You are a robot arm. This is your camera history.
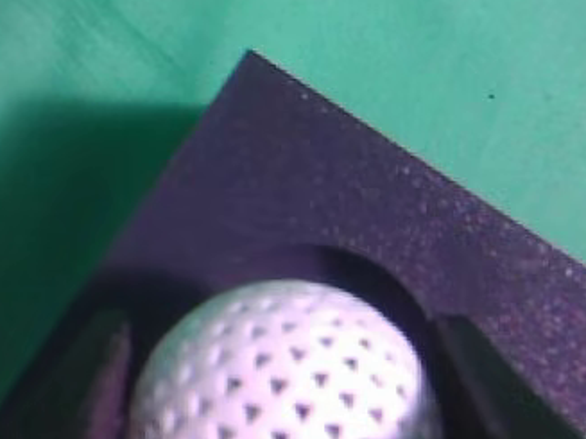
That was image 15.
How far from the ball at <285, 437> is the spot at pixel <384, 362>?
1.5cm
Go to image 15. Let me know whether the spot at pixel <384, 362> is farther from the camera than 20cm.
No
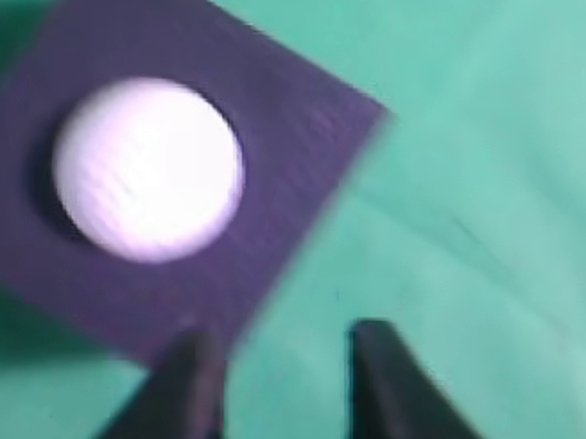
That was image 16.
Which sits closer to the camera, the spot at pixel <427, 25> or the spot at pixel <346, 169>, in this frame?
The spot at pixel <346, 169>
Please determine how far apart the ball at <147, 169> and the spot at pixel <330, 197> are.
4.5cm
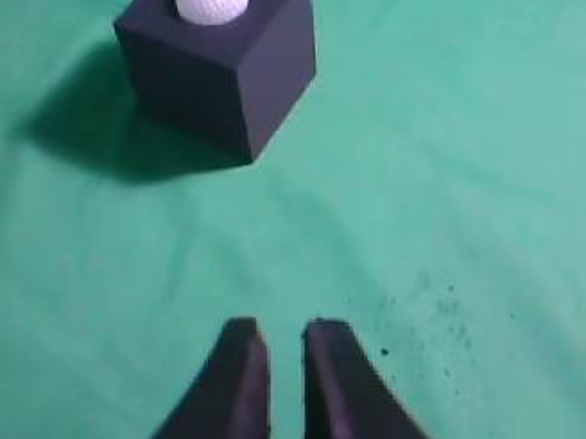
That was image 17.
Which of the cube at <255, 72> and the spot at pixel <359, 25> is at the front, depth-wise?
The cube at <255, 72>
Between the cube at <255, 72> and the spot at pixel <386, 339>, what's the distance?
15.3cm
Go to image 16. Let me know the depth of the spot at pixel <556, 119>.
29.3cm
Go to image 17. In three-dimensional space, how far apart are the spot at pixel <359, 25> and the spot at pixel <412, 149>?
10.9cm
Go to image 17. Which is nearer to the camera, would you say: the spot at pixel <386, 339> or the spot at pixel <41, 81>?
The spot at pixel <386, 339>
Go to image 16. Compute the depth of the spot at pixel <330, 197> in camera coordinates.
21.5cm
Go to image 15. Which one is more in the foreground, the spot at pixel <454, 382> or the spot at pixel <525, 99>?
The spot at pixel <454, 382>
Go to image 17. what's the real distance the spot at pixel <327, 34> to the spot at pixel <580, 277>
22.3cm
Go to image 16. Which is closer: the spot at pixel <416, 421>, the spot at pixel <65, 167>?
The spot at pixel <416, 421>
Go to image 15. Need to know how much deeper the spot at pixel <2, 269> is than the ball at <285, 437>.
15.7cm
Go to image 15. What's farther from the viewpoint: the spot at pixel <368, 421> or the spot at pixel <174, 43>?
The spot at pixel <174, 43>
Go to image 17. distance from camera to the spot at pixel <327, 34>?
56.3cm
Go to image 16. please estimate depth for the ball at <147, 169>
20.1cm
